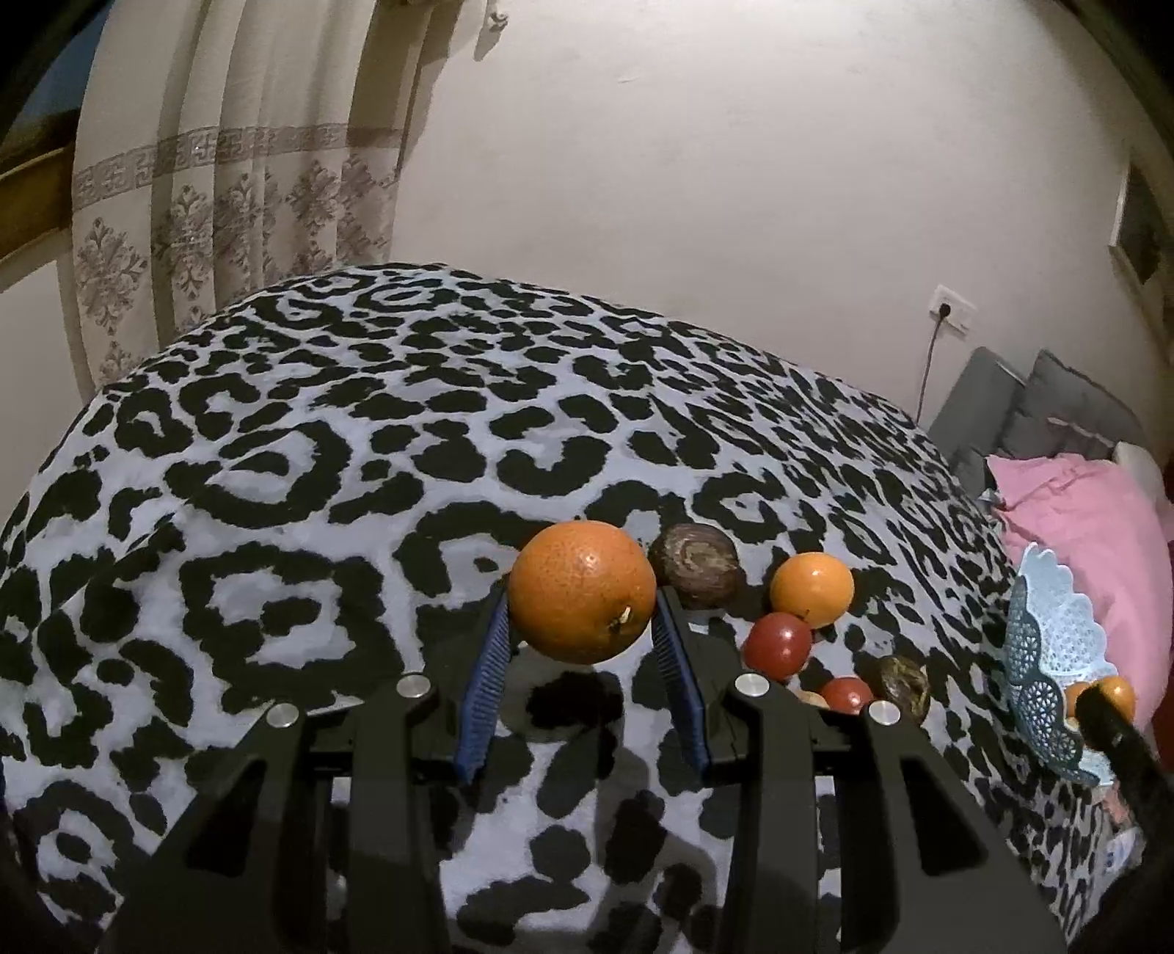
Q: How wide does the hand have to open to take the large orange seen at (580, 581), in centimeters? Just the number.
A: 3.7
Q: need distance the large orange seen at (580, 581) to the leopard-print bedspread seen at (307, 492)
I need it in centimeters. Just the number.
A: 14.1
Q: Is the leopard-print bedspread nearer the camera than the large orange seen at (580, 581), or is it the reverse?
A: large orange
